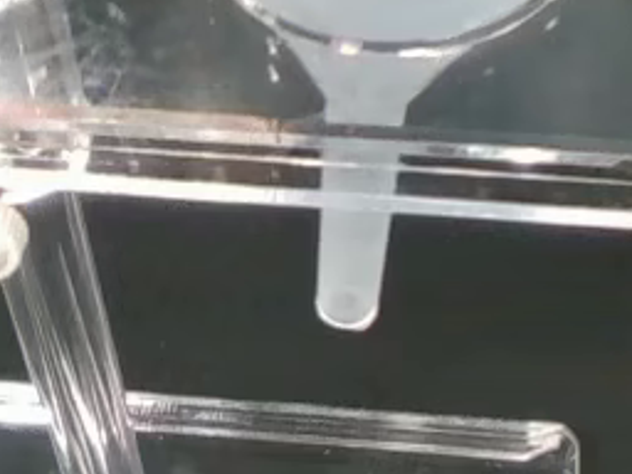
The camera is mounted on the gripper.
Q: which is nearer, point column 588, row 13 or point column 371, row 374
A: Point column 588, row 13
Q: Camera-to-point column 522, row 48 range?
A: 17.4 cm
Q: the camera and point column 460, row 33 more than 7.2 cm apart? Yes or no?
A: Yes
Q: the depth at point column 374, row 188?
A: 16.9 cm
